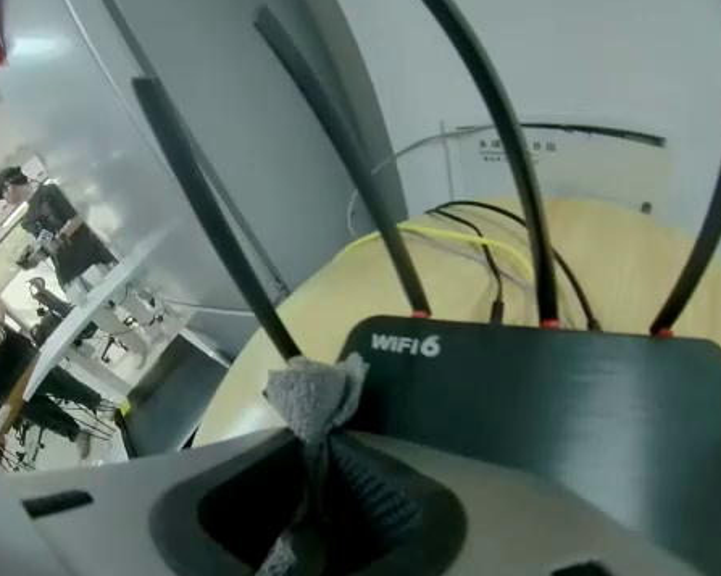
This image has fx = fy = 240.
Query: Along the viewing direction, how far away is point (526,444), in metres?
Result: 0.086 metres
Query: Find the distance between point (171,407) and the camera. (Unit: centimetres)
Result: 50.2 centimetres
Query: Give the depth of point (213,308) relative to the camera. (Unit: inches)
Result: 15.9 inches
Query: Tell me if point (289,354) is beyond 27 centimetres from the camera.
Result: no
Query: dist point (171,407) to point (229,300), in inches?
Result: 18.3 inches
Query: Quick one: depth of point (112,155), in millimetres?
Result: 186 millimetres
